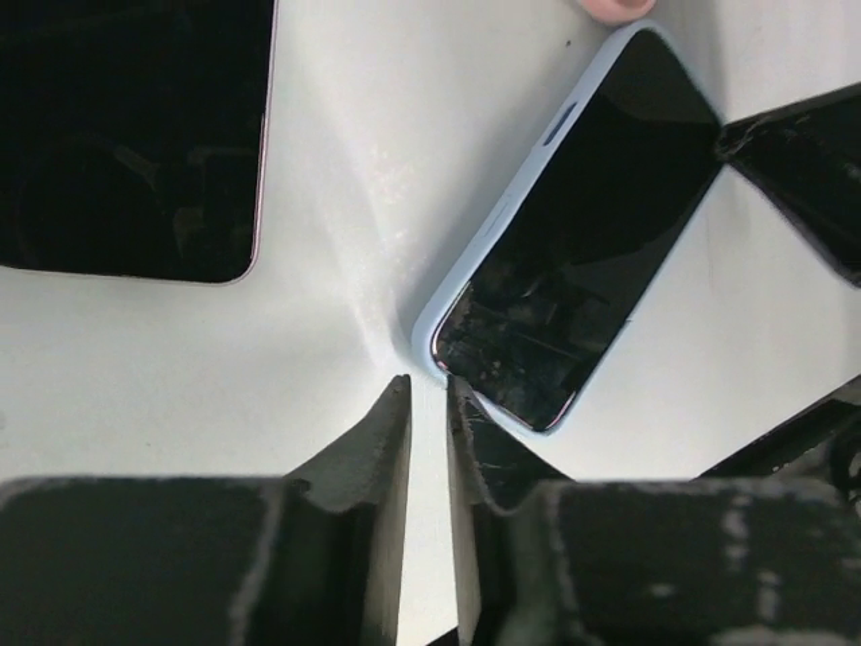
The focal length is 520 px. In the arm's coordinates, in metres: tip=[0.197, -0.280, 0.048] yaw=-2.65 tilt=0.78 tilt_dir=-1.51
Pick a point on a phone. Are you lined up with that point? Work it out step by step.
Phone: at (528, 312)
Spot straight below the gripper: (386, 352)
Gap right in the picture ~ 0.051 m
Gap up in the picture ~ 0.012 m
Picture right, in the arm's axes = (cos(yaw), sin(yaw)) = (cos(-2.65), sin(-2.65)) = (-0.882, -0.472)
Picture up, in the arm's axes = (-sin(yaw), cos(yaw)) = (0.472, -0.882)
Move = gap right * picture right + gap up * picture up = 0.051 * (-0.882, -0.472) + 0.012 * (0.472, -0.882) = (-0.039, -0.035) m
New position = tip + move = (0.197, -0.280) + (-0.039, -0.035) = (0.158, -0.315) m
Length of the move = sqrt((-0.039)**2 + (-0.035)**2) = 0.052 m
Lined up (within 0.02 m)? 0.052 >= 0.02, so no
